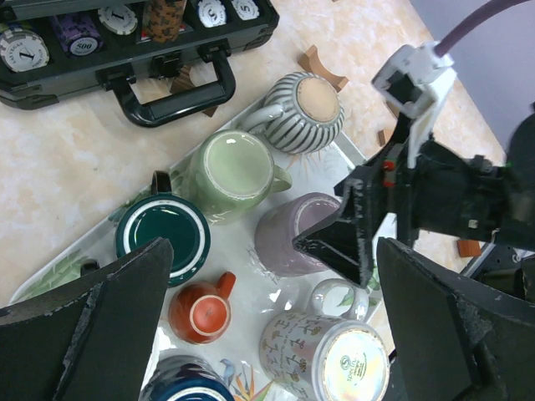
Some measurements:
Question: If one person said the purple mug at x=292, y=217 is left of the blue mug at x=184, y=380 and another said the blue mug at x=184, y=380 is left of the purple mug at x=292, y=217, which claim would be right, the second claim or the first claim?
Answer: the second claim

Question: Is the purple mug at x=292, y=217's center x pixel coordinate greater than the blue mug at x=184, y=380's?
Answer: yes

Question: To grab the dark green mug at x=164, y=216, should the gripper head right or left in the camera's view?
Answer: left

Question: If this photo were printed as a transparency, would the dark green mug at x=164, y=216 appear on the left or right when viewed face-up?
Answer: left

